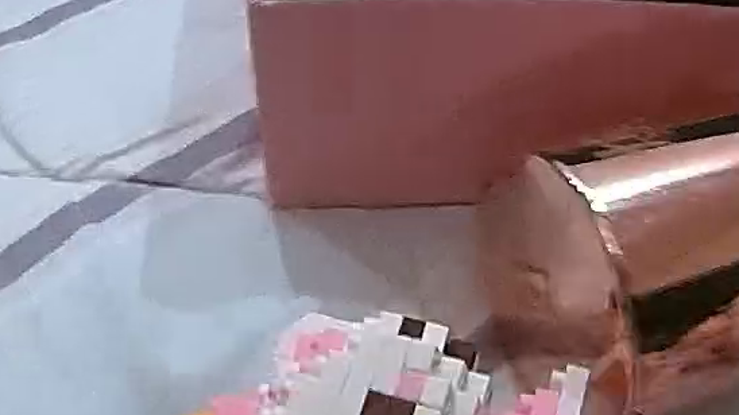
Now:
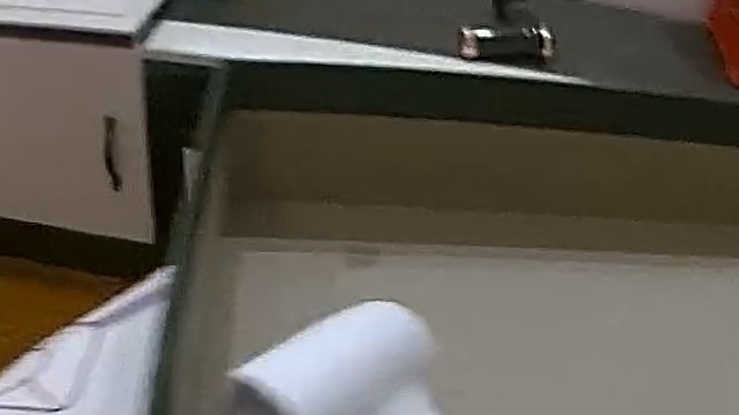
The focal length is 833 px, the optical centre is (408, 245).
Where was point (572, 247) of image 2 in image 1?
out of view
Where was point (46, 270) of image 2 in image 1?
hidden
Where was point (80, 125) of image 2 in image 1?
out of view
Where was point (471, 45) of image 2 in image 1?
out of view
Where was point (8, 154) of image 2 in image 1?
out of view
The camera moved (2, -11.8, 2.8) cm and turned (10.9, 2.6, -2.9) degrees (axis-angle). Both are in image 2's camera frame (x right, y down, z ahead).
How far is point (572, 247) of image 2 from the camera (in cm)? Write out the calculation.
Same point in image 1: out of view, so can't triangulate
Estimated depth ≈ 29.3 cm
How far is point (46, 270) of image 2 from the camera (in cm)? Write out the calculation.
Same point in image 1: hidden, so can't triangulate
Estimated depth ≈ 124.0 cm
